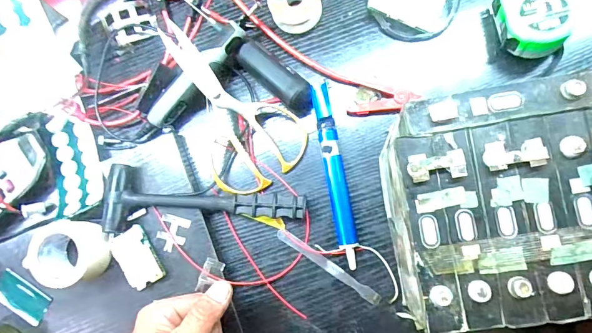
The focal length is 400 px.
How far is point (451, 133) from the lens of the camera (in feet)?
1.006

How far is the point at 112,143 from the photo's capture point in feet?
1.466

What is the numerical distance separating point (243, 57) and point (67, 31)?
21.4cm

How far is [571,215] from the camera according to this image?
0.950ft

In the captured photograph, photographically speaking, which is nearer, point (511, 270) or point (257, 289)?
point (511, 270)

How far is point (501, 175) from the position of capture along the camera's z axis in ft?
0.984

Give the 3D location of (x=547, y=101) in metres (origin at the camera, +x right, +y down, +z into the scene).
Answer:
(0.189, -0.049, 0.298)

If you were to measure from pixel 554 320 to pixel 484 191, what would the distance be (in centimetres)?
10.2

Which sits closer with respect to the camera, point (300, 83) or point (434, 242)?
point (434, 242)

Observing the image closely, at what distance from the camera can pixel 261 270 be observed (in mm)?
412

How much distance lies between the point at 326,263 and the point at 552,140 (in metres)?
0.226

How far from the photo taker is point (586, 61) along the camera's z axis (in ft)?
1.283

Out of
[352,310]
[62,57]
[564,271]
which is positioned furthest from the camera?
[62,57]

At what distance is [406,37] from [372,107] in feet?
0.277

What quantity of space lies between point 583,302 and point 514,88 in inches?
6.40

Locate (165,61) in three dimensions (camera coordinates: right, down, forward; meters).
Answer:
(-0.141, -0.114, 0.430)

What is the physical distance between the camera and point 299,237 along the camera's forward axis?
0.417 meters

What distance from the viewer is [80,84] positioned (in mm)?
448

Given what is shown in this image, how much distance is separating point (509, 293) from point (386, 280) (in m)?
0.128

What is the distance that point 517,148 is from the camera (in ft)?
0.976

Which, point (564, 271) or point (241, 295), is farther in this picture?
point (241, 295)

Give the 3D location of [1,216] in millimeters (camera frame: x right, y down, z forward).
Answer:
(-319, 54, 430)

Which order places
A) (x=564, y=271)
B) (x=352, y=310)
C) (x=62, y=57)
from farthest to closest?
(x=62, y=57) > (x=352, y=310) > (x=564, y=271)
